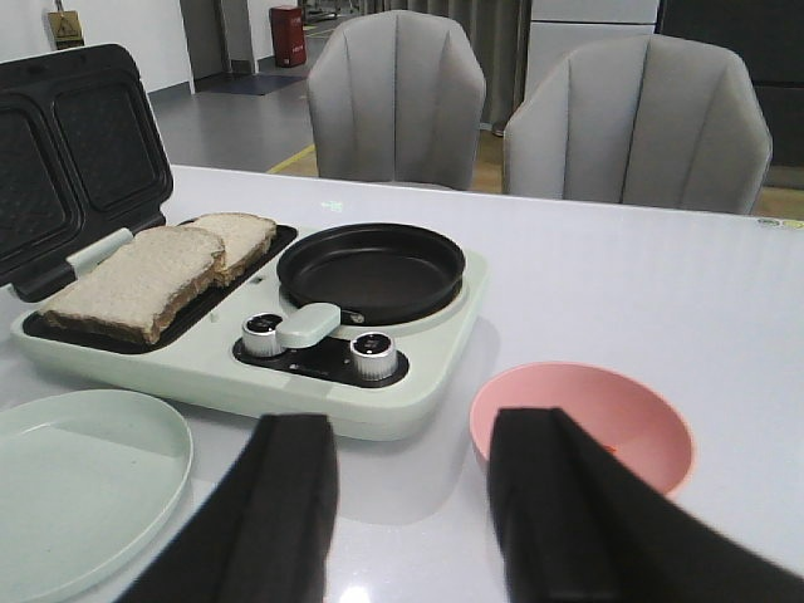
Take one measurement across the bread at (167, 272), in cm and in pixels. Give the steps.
True size ≈ 13.1 cm
Endpoints: (88, 331), (216, 236)
Apparent size = √((216 - 88)² + (331 - 236)²) = 159 px
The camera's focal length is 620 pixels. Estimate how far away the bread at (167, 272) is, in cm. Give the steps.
Distance from the camera = focal length × true size / apparent size = 620 × 13.1 / 159 = 51.1 cm
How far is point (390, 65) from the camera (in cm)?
174.7
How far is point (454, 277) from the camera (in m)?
0.516
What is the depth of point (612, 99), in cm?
124.6
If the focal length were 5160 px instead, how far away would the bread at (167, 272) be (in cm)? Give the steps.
Distance from the camera = focal length × true size / apparent size = 5160 × 13.1 / 159 = 425.1 cm
